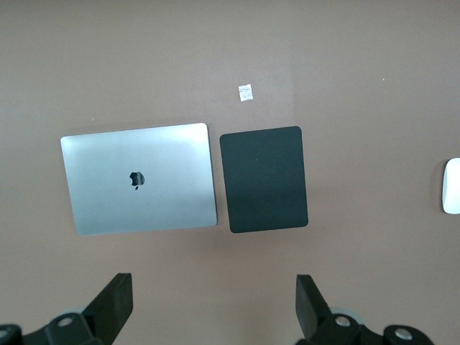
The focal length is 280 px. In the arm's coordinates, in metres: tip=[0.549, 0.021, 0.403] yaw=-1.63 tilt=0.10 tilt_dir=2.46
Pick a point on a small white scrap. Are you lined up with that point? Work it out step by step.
Small white scrap: at (245, 90)
Spot straight below the gripper: (238, 172)
Error right in the image ≈ 0.014 m
Error up in the image ≈ 0.161 m
Image right, in the arm's axes = (cos(yaw), sin(yaw)) = (cos(-1.63), sin(-1.63)) = (-0.059, -0.998)
Image up, in the arm's axes = (-sin(yaw), cos(yaw)) = (0.998, -0.059)
Move = error right × image right + error up × image up = 0.014 × (-0.059, -0.998) + 0.161 × (0.998, -0.059) = (0.160, -0.023) m
Goal = tip + move = (0.549, 0.021) + (0.160, -0.023) = (0.709, -0.002) m
Distance to move = √(0.160² + (-0.023)²) = 0.162 m
Lined up (within 0.02 m)? 0.162 ≥ 0.02, so no
